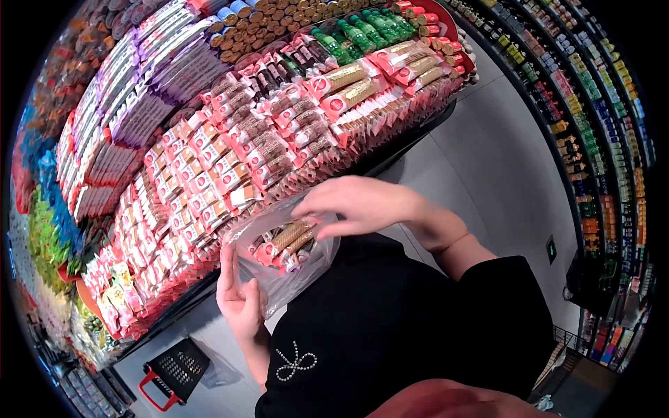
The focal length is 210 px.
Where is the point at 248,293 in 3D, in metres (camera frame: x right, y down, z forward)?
(-0.109, 0.097, 0.237)

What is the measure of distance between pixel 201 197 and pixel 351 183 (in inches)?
10.27

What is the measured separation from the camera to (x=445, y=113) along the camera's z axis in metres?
0.665

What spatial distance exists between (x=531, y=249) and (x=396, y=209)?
1959mm

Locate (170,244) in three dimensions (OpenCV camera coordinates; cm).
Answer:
(-32.4, 5.9, 32.4)

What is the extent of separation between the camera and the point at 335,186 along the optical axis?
23.1 cm

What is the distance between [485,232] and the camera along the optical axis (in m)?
1.344

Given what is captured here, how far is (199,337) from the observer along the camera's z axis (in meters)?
1.360

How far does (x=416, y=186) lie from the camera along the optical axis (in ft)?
4.205

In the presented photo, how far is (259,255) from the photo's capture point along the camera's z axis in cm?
44.9

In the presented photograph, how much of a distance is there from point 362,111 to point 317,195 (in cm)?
22.6

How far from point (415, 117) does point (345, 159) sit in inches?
8.62

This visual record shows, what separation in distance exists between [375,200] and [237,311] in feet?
0.701

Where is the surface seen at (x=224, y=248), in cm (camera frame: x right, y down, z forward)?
(-13.7, 4.2, 23.6)

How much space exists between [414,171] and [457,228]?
1.104 meters

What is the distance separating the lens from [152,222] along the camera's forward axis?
1.019 feet

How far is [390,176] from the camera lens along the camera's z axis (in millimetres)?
1380

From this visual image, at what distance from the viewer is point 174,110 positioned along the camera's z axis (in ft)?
0.962
